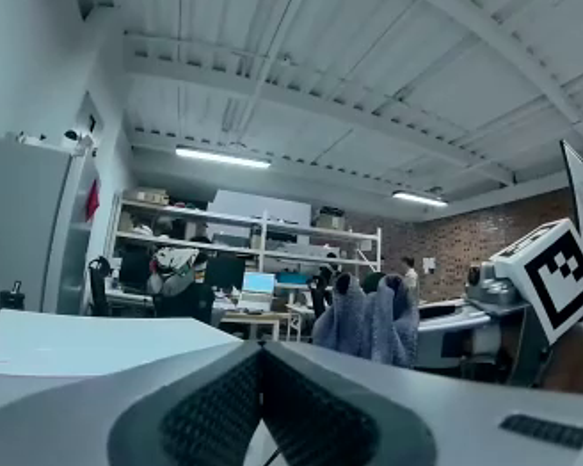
> Please report the distance between the lens and the spot at pixel (x=399, y=155).
It's 3.67 meters away.
> Can you tell me whether the spot at pixel (x=359, y=43) or the microwave at (x=87, y=345) is closer to the camera?
The microwave at (x=87, y=345) is closest.
> Distance from camera to the spot at pixel (x=445, y=148): does it exceed 1 meter?
Yes.
> please estimate depth for the spot at pixel (x=358, y=139)
Estimated at 3.34 meters.
